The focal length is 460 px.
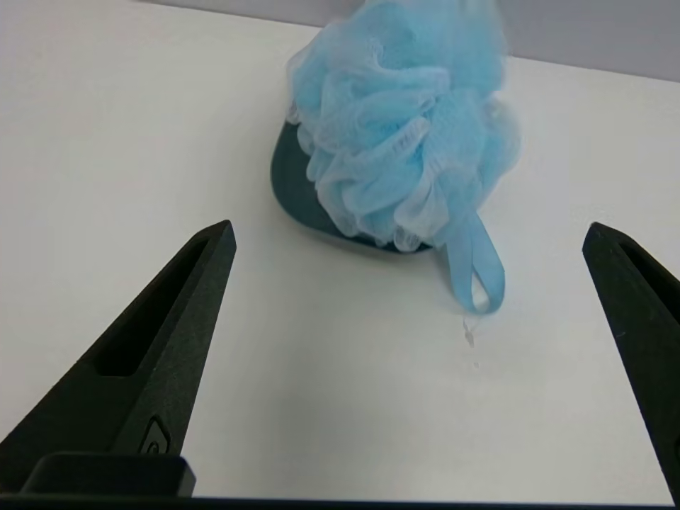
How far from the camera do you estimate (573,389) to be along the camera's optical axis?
27.9 centimetres

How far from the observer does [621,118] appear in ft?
1.047

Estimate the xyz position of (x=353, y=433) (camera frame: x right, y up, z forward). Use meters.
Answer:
(0.009, -0.112, 0.287)

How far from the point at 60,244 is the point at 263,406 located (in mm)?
190

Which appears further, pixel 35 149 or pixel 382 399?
pixel 35 149

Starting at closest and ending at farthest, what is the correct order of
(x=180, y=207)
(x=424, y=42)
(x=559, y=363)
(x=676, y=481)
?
(x=676, y=481)
(x=424, y=42)
(x=559, y=363)
(x=180, y=207)

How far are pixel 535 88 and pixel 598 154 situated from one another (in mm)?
67

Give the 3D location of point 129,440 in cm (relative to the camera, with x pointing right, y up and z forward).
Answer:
(-3.0, -2.7, 6.8)

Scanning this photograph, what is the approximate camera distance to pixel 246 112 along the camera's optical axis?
0.352 meters

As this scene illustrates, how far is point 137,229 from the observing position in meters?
0.338

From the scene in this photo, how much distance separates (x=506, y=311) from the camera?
29.5 centimetres

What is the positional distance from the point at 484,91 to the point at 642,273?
15.1 centimetres

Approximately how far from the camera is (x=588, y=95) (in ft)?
1.070

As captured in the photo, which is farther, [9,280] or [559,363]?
[9,280]

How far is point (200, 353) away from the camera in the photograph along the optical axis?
10.0cm

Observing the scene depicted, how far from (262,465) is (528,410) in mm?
169

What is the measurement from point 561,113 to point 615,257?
0.266 meters

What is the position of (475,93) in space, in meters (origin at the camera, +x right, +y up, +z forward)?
(0.066, 0.078, 0.218)

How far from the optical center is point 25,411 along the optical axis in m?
0.314

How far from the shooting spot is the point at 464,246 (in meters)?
0.283

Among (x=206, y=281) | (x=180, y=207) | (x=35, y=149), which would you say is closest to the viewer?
(x=206, y=281)

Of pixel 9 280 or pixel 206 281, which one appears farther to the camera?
pixel 9 280

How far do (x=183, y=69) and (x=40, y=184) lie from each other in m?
0.138
